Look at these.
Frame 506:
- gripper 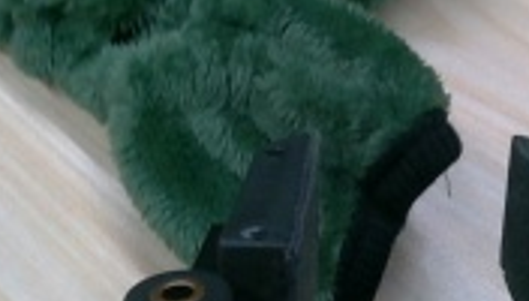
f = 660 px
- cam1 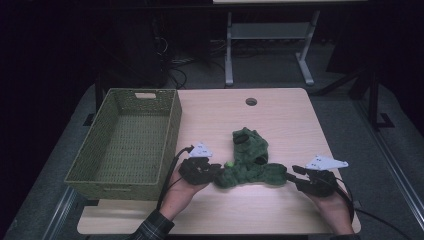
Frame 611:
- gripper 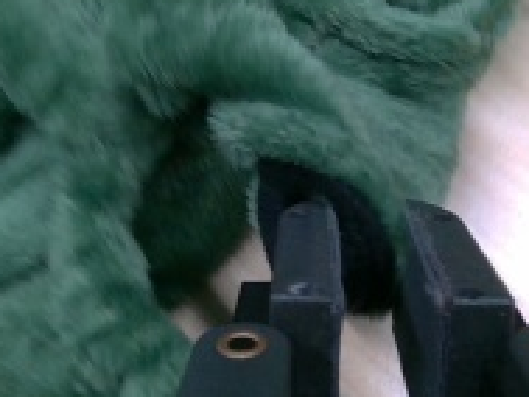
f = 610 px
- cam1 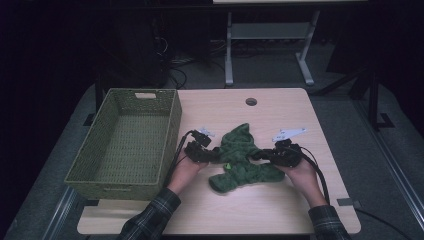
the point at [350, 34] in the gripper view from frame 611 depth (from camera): 13.3 cm
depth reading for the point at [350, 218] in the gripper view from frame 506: 12.0 cm
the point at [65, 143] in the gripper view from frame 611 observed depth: 12.0 cm
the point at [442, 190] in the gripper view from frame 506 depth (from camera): 16.2 cm
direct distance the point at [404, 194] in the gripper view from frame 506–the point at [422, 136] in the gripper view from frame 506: 1.2 cm
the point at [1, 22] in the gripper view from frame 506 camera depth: 19.1 cm
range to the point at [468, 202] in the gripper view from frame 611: 15.9 cm
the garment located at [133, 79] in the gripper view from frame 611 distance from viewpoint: 11.3 cm
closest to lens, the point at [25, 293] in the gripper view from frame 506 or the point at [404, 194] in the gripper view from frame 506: the point at [404, 194] in the gripper view from frame 506
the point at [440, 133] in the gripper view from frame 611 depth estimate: 13.7 cm
